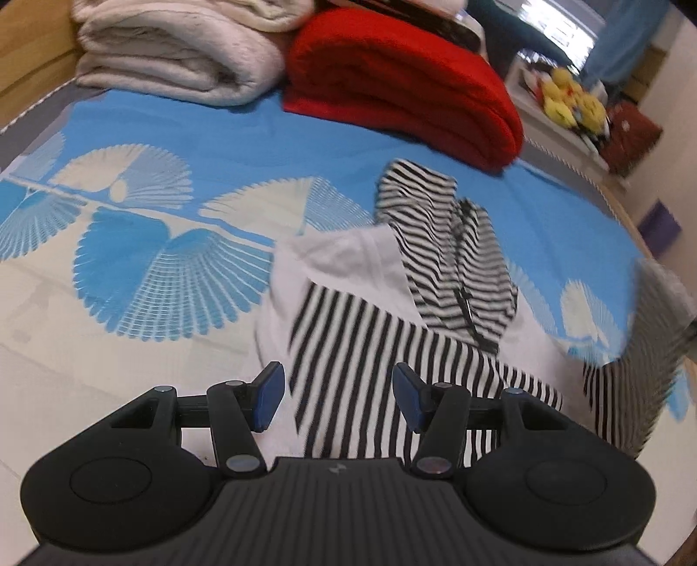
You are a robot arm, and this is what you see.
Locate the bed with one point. (x=144, y=131)
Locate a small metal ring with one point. not found
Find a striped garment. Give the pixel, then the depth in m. (x=384, y=344), 0.348m
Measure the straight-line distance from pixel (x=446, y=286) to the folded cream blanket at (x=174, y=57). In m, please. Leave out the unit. 0.704
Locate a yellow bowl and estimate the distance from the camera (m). no yellow bowl in view
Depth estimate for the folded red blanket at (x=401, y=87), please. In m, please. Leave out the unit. 0.557
